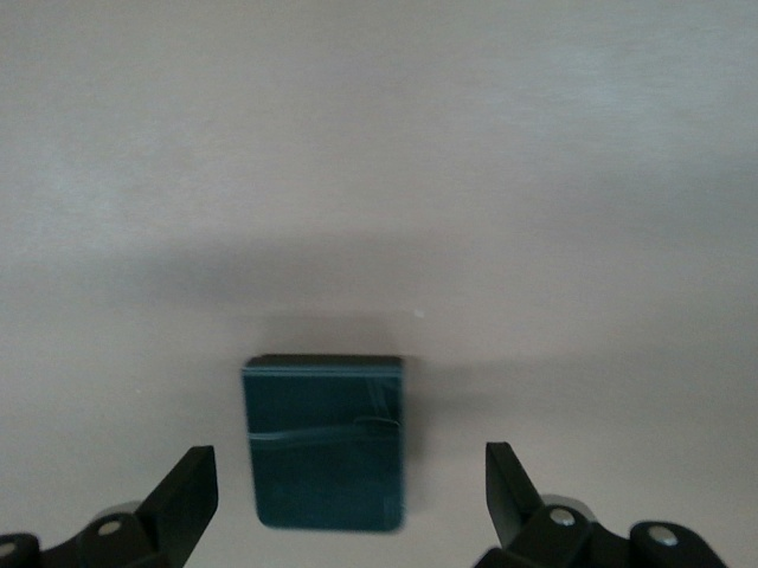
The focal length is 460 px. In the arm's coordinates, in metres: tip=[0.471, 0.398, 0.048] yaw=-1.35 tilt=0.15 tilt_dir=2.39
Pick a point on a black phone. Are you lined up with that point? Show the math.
Black phone: pixel (326, 444)
Spot straight below the gripper: (365, 409)
Error right in the picture ≈ -0.017 m
Error up in the picture ≈ -0.018 m
Picture right, in the arm's axes = (cos(yaw), sin(yaw)) = (cos(-1.35), sin(-1.35)) = (0.219, -0.976)
Picture up, in the arm's axes = (-sin(yaw), cos(yaw)) = (0.976, 0.219)
Move = error right × picture right + error up × picture up = -0.017 × (0.219, -0.976) + (-0.018) × (0.976, 0.219) = (-0.021, 0.013) m
New position = tip + move = (0.471, 0.398) + (-0.021, 0.013) = (0.450, 0.411) m
Distance to move = √((-0.021)² + 0.013²) = 0.025 m
Lined up (within 0.02 m)? 0.025 ≥ 0.02, so no
